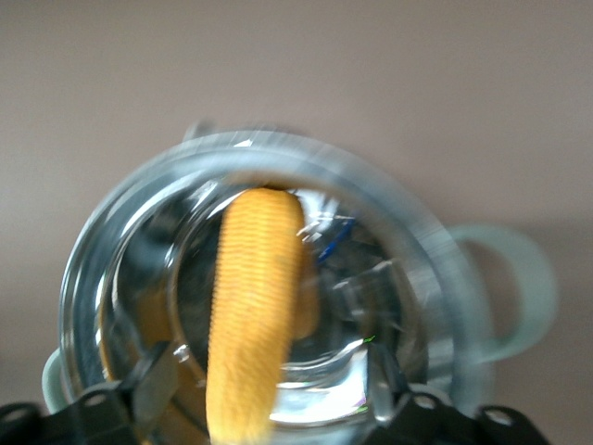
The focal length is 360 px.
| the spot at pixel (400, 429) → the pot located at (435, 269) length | 13.2 cm |
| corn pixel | (255, 306) |
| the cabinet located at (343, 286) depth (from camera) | Not in this picture |
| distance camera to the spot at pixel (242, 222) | 20.6 cm |
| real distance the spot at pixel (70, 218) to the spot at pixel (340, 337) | 29.3 cm |
